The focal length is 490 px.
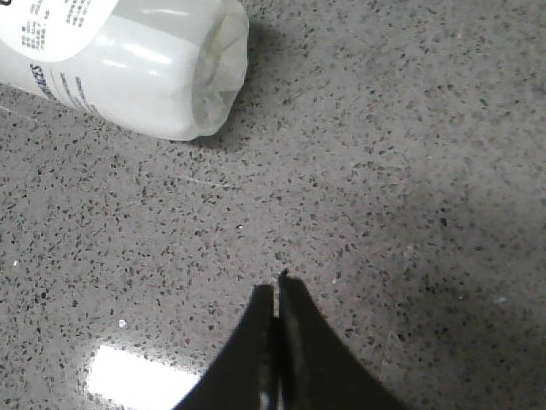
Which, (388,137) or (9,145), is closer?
(388,137)

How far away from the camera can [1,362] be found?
24.1 cm

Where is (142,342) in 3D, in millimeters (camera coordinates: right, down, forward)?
(-61, 64, 233)

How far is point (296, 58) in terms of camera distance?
258 mm

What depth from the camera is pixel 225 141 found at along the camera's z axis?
0.252 meters

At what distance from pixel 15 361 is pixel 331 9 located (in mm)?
238

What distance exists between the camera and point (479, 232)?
0.734 ft

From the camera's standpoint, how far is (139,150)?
25.8 cm

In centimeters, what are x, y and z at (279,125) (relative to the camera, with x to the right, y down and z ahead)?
(0.3, -4.1, 25.0)

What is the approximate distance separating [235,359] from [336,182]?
0.541ft

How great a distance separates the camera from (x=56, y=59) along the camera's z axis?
0.660 ft

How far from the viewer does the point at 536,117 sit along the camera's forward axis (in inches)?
9.15

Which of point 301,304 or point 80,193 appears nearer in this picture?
point 301,304

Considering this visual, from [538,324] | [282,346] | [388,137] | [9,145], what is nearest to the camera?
[282,346]

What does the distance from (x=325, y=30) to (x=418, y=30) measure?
1.88 inches

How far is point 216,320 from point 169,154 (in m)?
0.088

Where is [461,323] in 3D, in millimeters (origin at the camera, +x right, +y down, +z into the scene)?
(81, 51, 216)

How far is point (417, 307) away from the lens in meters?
0.220

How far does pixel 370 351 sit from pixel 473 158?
101mm

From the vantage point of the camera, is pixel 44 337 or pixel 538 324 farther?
pixel 44 337

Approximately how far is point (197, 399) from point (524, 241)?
0.193 metres

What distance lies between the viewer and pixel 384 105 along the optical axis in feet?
0.803

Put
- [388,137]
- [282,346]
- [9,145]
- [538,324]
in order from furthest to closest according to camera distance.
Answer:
1. [9,145]
2. [388,137]
3. [538,324]
4. [282,346]
